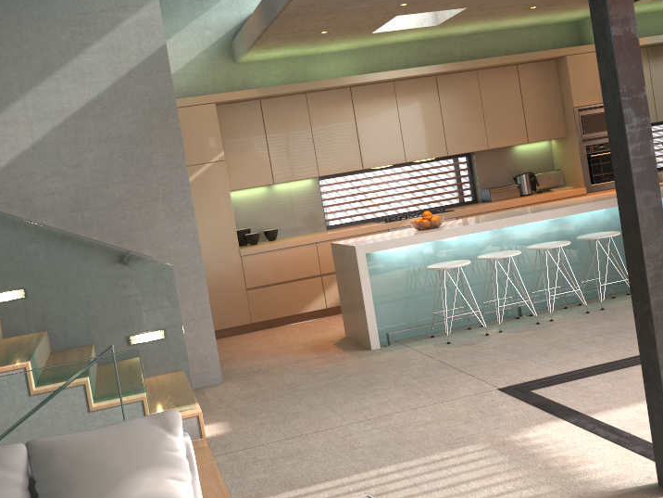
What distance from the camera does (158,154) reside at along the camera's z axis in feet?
21.2

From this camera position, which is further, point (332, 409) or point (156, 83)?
point (156, 83)

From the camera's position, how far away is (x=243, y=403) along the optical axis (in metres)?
5.92

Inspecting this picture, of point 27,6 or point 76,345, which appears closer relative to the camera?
point 76,345

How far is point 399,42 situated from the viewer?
9.61m

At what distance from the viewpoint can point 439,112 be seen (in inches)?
374

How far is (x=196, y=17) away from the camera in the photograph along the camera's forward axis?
358 inches

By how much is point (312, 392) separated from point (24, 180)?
2.72m

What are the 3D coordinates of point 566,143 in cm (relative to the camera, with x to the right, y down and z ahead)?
(286, -129, 999)

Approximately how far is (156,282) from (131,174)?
1.53 meters

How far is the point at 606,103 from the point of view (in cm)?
337

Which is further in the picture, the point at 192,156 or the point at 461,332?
the point at 192,156

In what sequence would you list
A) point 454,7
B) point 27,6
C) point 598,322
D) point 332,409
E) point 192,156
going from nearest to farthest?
point 332,409, point 27,6, point 598,322, point 454,7, point 192,156

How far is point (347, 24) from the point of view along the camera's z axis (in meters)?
7.93

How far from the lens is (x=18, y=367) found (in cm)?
493

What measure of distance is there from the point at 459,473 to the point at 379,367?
2.37 metres

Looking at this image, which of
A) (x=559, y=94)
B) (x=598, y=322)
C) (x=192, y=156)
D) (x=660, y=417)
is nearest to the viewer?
(x=660, y=417)

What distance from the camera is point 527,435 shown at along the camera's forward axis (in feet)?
14.4

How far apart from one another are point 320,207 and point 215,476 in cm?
539

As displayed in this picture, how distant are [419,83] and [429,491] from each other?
638 cm

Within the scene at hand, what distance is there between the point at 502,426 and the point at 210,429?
6.32 ft

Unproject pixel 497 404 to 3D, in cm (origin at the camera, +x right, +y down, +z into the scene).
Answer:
(100, 93, 498)

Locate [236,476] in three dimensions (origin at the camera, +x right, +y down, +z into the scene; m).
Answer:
(-0.51, 1.22, 4.45)
